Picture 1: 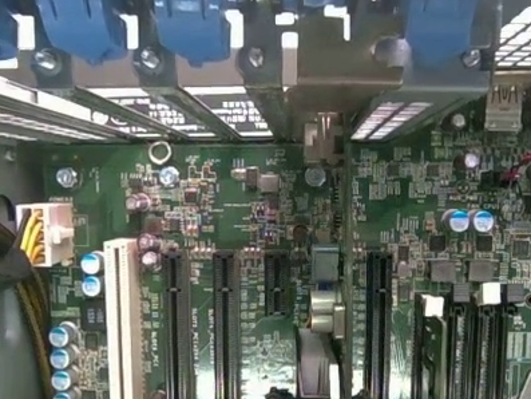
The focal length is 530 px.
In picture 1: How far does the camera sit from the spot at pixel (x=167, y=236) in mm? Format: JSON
{"estimate_mm": 215}
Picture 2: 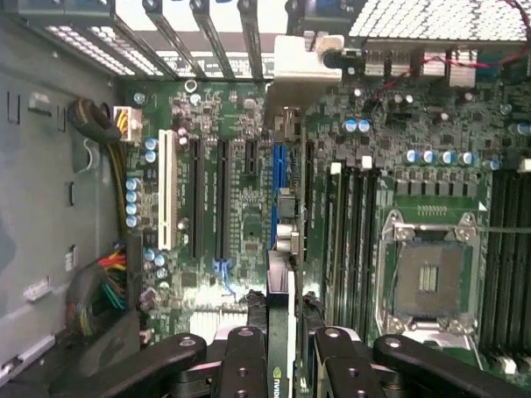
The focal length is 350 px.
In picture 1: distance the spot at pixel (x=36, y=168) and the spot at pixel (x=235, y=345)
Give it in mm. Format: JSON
{"estimate_mm": 108}
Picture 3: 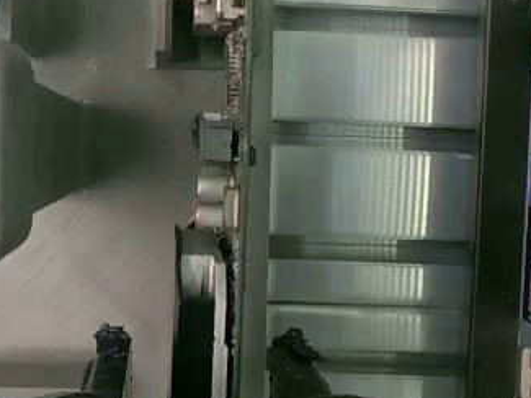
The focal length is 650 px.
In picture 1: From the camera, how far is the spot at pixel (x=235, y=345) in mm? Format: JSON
{"estimate_mm": 214}
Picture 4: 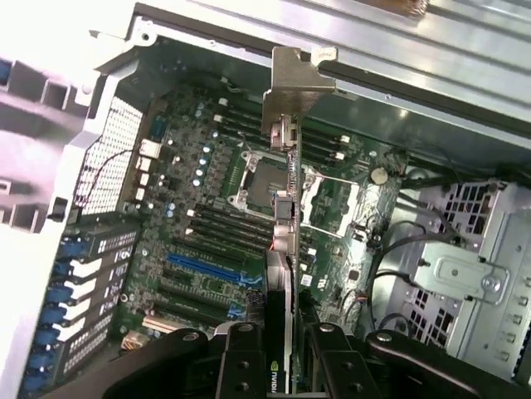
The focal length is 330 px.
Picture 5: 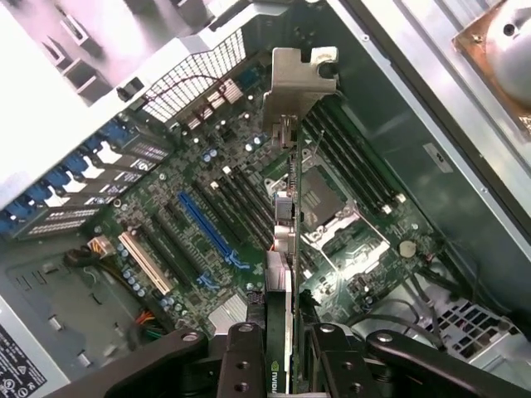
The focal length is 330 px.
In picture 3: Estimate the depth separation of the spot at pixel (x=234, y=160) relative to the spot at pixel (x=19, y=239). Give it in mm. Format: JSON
{"estimate_mm": 63}
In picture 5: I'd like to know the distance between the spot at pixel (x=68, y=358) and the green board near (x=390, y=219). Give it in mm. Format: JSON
{"estimate_mm": 342}
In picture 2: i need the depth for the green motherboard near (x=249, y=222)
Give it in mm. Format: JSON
{"estimate_mm": 261}
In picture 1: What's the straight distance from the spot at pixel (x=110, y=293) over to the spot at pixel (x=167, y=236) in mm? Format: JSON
{"estimate_mm": 32}
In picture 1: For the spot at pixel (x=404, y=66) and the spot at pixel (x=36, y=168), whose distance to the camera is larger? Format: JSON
{"estimate": "spot at pixel (x=36, y=168)"}
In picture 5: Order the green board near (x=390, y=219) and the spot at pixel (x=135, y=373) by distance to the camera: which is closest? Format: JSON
{"estimate": "spot at pixel (x=135, y=373)"}
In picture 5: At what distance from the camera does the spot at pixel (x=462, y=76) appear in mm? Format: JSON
{"estimate_mm": 397}
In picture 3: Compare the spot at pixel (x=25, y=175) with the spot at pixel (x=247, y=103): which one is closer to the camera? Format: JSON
{"estimate": "spot at pixel (x=25, y=175)"}
